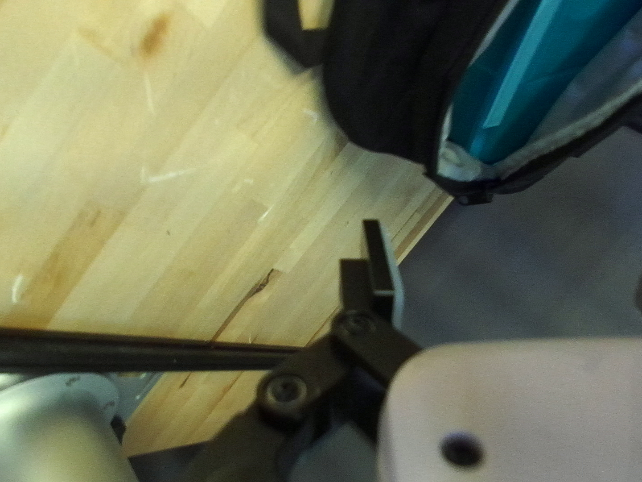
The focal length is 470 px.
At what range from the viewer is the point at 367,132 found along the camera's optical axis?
1.177 ft

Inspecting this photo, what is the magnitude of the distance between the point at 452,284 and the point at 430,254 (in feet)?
0.198

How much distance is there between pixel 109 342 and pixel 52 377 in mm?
41

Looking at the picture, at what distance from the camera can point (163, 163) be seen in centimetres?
29.6

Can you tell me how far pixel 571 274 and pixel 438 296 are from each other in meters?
0.198

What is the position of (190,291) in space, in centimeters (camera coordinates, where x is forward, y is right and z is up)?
(39.0, -10.8, -4.2)

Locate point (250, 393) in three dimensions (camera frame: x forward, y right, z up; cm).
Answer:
(58.6, -8.8, -19.0)

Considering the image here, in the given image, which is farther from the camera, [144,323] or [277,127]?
[144,323]

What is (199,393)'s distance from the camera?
19.80 inches

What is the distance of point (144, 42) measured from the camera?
243mm

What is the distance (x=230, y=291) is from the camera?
0.426m

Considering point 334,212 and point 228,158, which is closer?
point 228,158

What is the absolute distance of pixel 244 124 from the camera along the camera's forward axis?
319mm

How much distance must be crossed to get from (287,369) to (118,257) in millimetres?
251

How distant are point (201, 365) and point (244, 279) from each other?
88mm

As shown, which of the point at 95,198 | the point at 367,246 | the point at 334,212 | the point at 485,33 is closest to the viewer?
the point at 367,246

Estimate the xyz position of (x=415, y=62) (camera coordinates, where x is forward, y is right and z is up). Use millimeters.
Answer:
(312, 63, 120)

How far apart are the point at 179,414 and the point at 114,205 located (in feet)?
0.972

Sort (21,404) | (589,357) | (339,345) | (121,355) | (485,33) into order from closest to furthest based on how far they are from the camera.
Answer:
(589,357) < (339,345) < (485,33) < (21,404) < (121,355)

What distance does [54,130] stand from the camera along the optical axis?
0.789 feet

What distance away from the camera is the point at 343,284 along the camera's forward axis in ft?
0.462

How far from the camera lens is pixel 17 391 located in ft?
1.025
